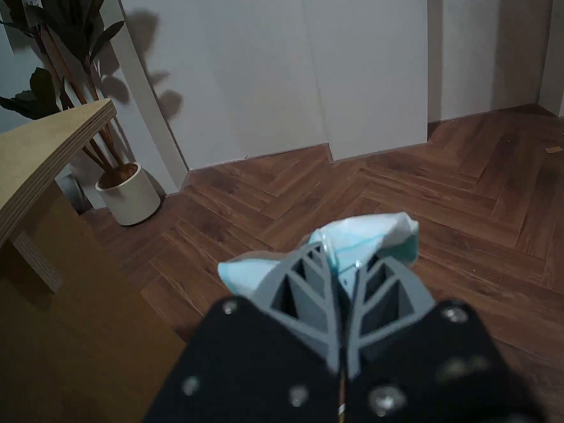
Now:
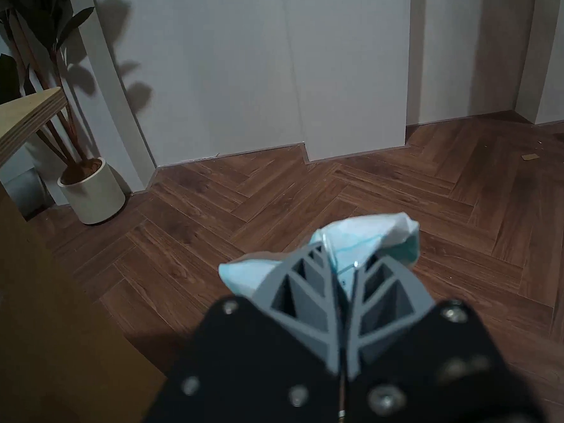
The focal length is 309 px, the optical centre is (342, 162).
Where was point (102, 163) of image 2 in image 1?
[137, 168]
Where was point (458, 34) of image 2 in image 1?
[477, 30]
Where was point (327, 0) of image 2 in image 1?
[345, 4]
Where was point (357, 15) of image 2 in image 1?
[375, 17]
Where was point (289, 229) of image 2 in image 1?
[316, 226]
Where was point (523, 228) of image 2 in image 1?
[546, 221]
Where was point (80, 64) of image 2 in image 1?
[113, 75]
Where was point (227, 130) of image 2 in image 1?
[255, 133]
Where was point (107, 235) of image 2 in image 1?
[144, 235]
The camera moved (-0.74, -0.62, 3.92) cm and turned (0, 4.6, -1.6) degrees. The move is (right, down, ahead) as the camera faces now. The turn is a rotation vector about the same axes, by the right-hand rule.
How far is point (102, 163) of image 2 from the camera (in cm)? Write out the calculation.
Same point in image 1: (137, 168)
Lens distortion: too large to triangulate
Depth ≈ 120.8 cm
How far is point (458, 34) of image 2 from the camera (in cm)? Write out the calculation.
Same point in image 1: (477, 30)
Lens distortion: too large to triangulate
Depth ≈ 151.2 cm
